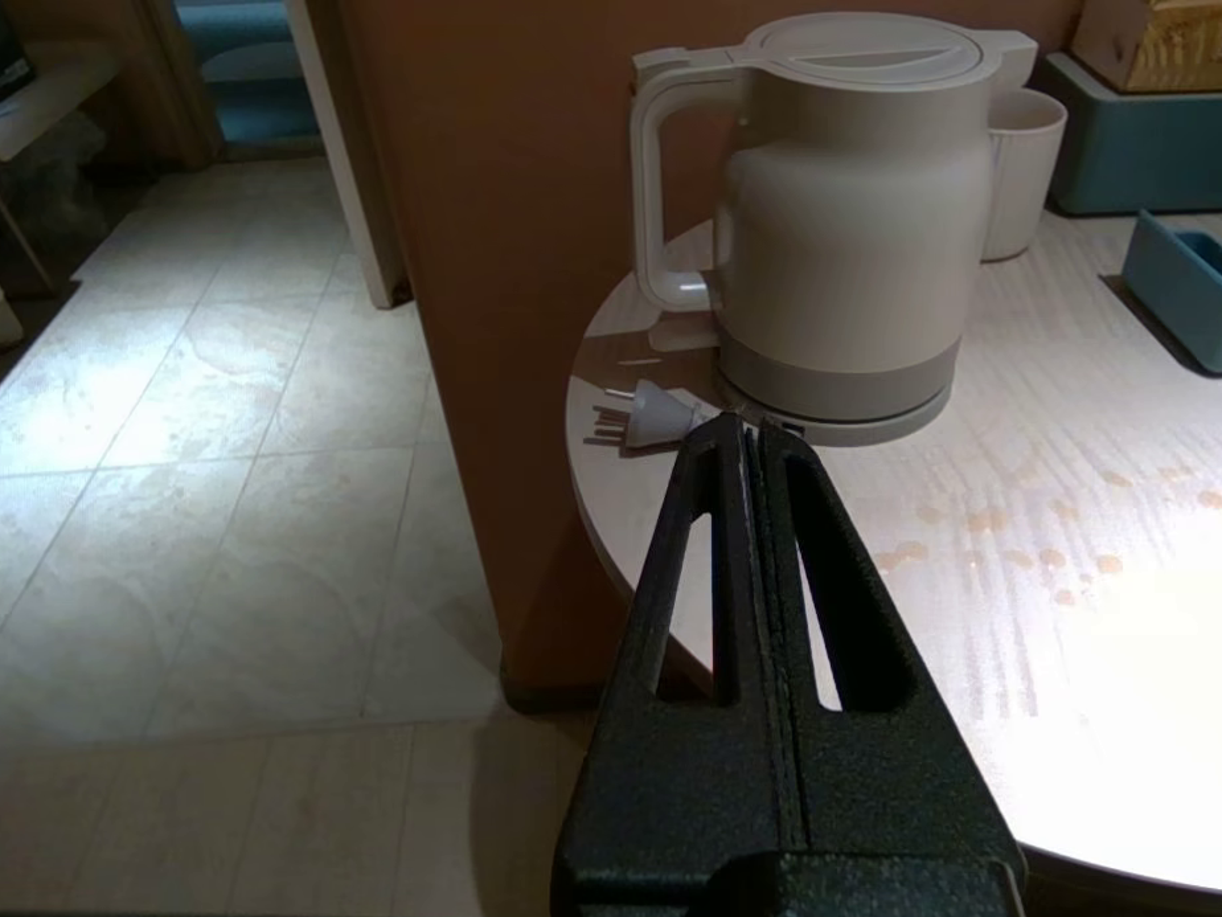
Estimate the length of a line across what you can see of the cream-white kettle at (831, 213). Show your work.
True size ≈ 17.6 cm
Opposite edges: (632, 183), (982, 236)
Size in the image = √((982 − 632)² + (236 − 183)²) = 354 px
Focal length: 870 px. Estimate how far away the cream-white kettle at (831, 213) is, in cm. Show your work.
Depth = focal length × true size / size in the image = 870 × 17.6 / 354 = 43.3 cm
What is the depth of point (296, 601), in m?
1.352
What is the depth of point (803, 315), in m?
0.434
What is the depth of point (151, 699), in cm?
123.3
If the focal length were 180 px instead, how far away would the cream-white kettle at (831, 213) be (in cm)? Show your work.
Depth = focal length × true size / size in the image = 180 × 17.6 / 354 = 8.9 cm
